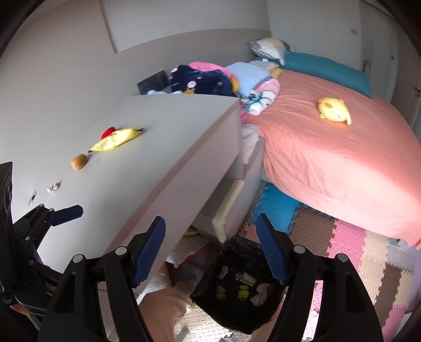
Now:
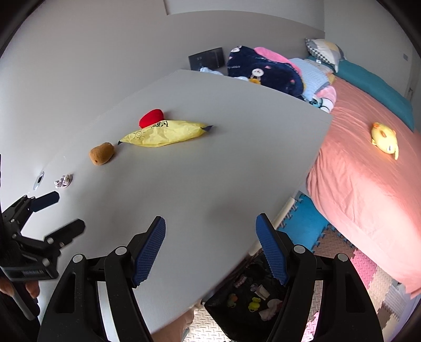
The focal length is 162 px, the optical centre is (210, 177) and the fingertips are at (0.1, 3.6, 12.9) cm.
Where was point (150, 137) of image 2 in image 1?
[107, 144]
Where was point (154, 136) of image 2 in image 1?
[109, 142]
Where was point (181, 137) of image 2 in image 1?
[124, 139]
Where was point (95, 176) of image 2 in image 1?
[77, 178]
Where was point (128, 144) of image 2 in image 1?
[95, 151]
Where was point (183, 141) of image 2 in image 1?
[126, 141]
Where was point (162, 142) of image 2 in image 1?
[114, 145]
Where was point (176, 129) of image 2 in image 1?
[121, 134]
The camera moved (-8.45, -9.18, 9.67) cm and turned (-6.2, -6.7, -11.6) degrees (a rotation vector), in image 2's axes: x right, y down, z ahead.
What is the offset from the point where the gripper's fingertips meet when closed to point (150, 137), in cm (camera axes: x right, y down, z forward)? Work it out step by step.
In image 1: (107, 144)
Lens distortion: too large to triangulate
Depth by eye ≈ 22.0 cm
Right of the camera ≈ -8.8 cm
Down from the camera ≈ -5.8 cm
From the fingertips = (right, down, depth) − fingertips = (-8.8, -5.8, 22.0) − (0.1, 3.6, 12.9) = (-8.9, -9.4, 9.1) cm
Would the fingertips close on that exact spot? no
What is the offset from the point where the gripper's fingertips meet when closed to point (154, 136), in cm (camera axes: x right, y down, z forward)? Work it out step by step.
In image 1: (109, 142)
Lens distortion: too large to triangulate
Depth by eye ≈ 21.9 cm
Right of the camera ≈ -8.1 cm
Down from the camera ≈ -5.9 cm
From the fingertips = (right, down, depth) − fingertips = (-8.1, -5.9, 21.9) − (0.1, 3.6, 12.9) = (-8.2, -9.5, 9.0) cm
Would the fingertips close on that exact spot? no
